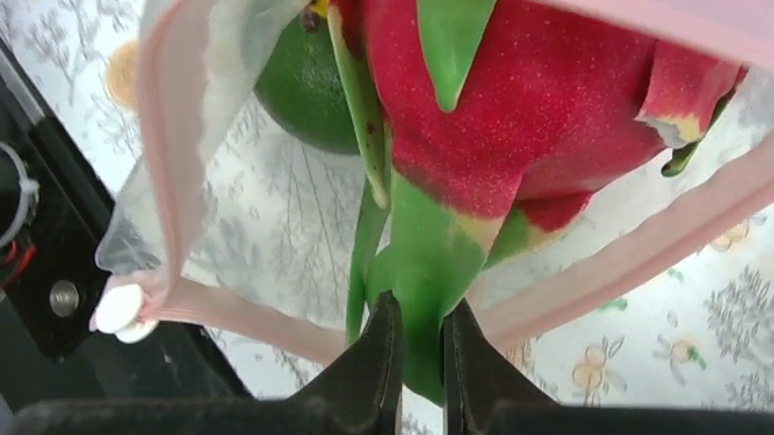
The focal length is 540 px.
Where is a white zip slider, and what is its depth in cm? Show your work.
Position in the image: (118, 310)
Opposite edges: (117, 337), (140, 286)
Span in the image = √((140 − 117)² + (337 − 286)²) = 56 px
True span ≈ 1.6 cm
Distance = focal length × true span / span in the image = 540 × 1.6 / 56 = 15.4 cm
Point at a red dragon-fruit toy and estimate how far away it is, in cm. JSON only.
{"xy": [542, 99], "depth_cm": 9.9}
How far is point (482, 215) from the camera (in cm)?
11.3
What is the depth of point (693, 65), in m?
0.10
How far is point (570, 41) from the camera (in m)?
0.09
